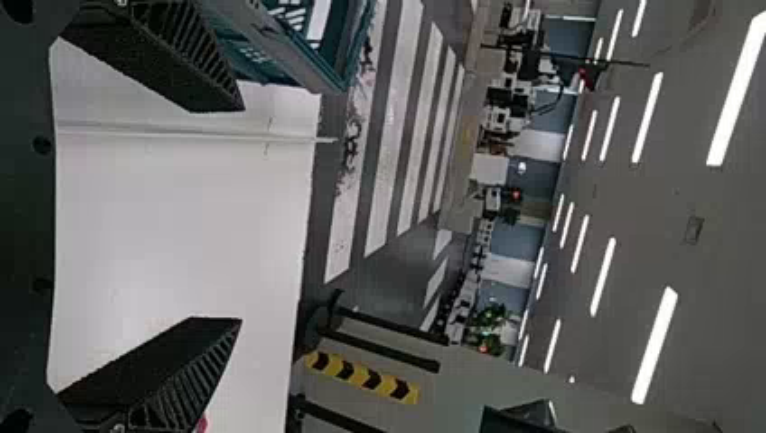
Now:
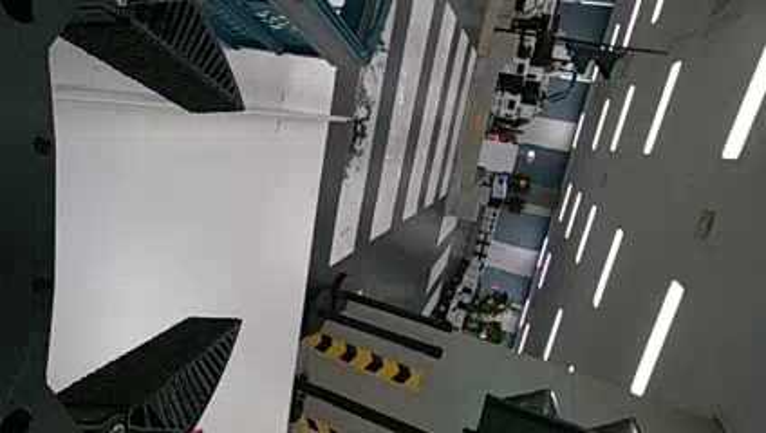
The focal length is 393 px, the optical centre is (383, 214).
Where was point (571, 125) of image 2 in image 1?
[561, 136]
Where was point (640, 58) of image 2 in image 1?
[623, 70]
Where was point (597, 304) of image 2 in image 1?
[593, 313]
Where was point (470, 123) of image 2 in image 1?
[460, 138]
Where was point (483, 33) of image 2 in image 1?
[469, 49]
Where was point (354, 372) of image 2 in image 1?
[352, 389]
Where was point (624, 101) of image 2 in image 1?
[610, 112]
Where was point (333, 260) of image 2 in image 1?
[328, 277]
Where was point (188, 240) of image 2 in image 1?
[182, 259]
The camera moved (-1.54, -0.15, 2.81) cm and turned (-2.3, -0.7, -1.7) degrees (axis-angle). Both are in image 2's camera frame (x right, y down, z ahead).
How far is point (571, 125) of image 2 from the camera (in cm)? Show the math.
In image 1: (561, 136)
Lens distortion: small
Corrected for the turn = (561, 136) rotated by (2.3, 0.7, 1.7) degrees = (571, 124)
Parallax in y = 124 - 125 = -1 px, too small to triangulate
Estimated depth ~ 1331.4 cm
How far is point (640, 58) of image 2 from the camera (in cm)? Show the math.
In image 1: (623, 70)
Lens distortion: small
Corrected for the turn = (623, 70) rotated by (2.3, 0.7, 1.7) degrees = (638, 58)
Parallax in x = 638 - 640 = -2 px, too small to triangulate
Estimated depth ~ 736.9 cm
